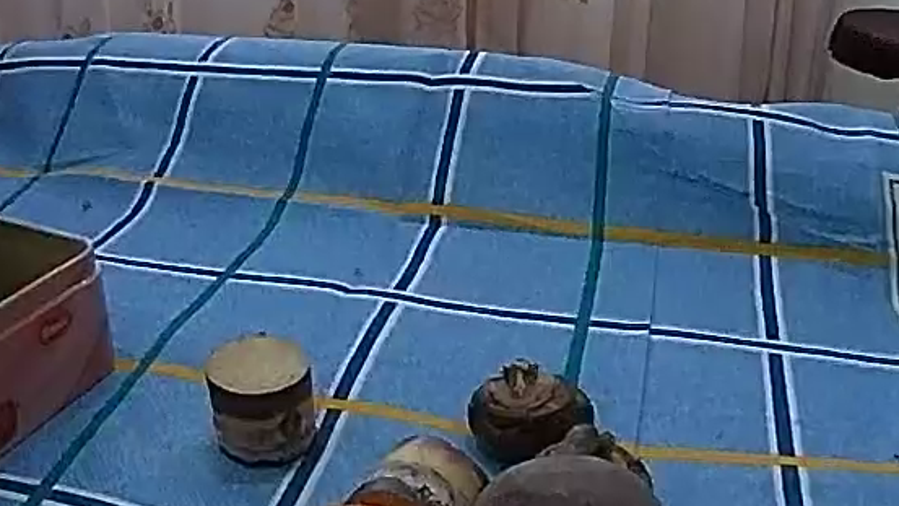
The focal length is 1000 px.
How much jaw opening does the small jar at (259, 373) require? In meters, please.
0.03 m
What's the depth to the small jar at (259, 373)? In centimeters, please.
30 cm
